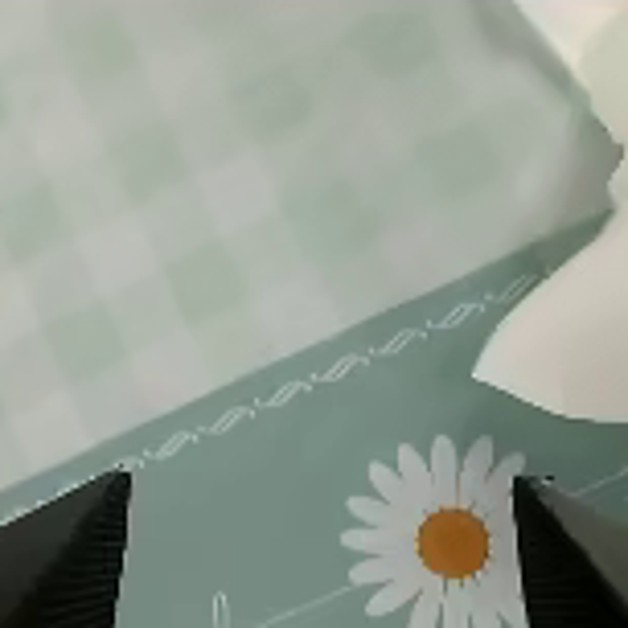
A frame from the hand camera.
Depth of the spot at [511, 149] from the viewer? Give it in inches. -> 21.2 inches
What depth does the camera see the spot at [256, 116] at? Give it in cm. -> 56.3 centimetres
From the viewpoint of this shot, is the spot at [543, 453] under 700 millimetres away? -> yep
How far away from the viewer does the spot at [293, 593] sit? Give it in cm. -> 53.3 centimetres
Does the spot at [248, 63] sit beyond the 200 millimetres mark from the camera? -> yep
